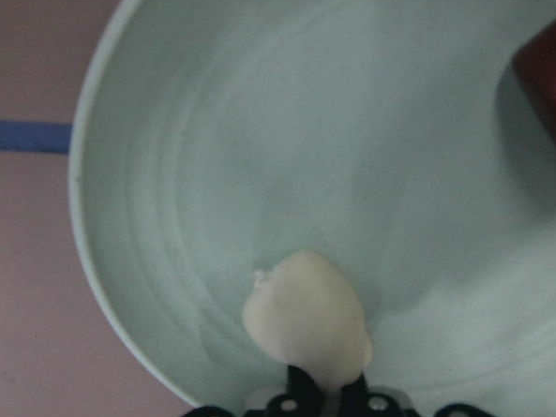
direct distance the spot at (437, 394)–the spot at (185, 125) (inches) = 5.6
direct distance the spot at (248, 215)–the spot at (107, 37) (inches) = 2.7
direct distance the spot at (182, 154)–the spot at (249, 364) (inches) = 3.4
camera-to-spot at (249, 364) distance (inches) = 6.5
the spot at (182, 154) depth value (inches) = 5.1
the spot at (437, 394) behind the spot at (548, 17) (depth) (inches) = 2.5
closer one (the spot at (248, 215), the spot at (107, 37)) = spot at (107, 37)
